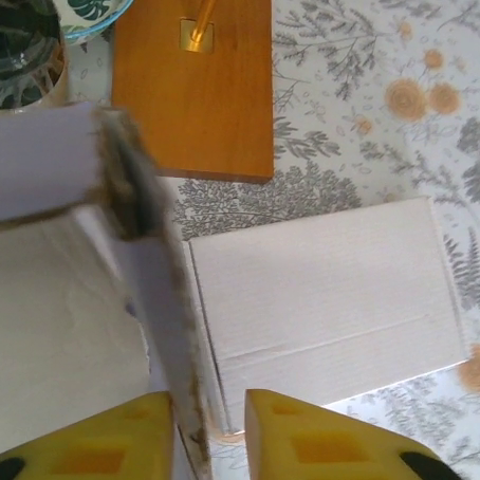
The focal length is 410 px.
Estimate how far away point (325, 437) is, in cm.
7.1
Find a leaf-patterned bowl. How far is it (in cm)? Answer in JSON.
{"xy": [84, 18], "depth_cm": 29.6}
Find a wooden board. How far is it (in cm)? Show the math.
Position in the image: (201, 108)
Opposite edges: (112, 90), (271, 90)
Span in the image = 271 - 112 = 159 px
True span ~ 11.8 cm
Depth = focal length * true span / span in the image = 410 * 11.8 / 159 = 30.4 cm
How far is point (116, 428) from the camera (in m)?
0.073
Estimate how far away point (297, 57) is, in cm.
34.5
